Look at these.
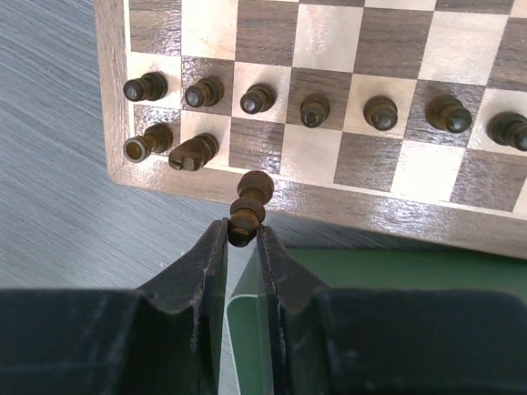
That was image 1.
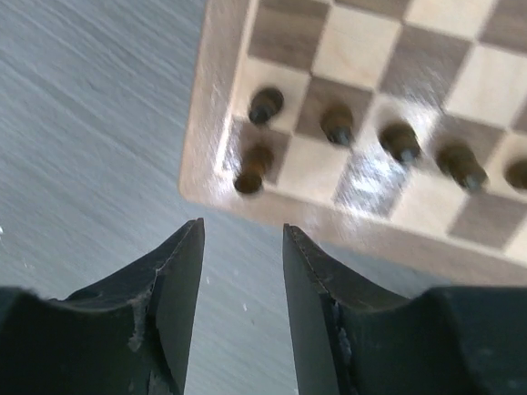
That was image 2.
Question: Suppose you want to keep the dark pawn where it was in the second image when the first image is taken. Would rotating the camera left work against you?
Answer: No

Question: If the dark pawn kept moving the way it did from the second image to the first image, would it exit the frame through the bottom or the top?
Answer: The top

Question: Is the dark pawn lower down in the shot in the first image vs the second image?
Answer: No

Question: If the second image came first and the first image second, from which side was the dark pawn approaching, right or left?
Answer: Right

